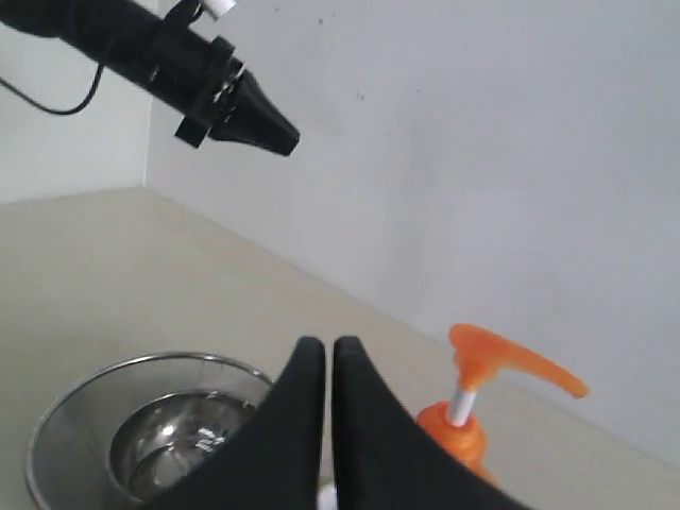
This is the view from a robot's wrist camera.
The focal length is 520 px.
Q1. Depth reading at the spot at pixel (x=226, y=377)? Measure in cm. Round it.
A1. 53 cm

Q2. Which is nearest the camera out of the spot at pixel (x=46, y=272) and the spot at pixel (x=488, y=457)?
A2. the spot at pixel (x=488, y=457)

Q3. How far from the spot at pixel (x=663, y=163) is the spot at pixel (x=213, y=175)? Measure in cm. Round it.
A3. 73 cm

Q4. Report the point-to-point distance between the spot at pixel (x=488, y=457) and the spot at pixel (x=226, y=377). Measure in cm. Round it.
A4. 32 cm

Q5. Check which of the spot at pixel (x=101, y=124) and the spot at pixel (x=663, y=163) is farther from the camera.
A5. the spot at pixel (x=101, y=124)

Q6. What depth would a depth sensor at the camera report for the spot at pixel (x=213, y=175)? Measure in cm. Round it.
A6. 100 cm

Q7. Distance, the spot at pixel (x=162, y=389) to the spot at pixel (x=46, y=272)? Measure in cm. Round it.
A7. 36 cm

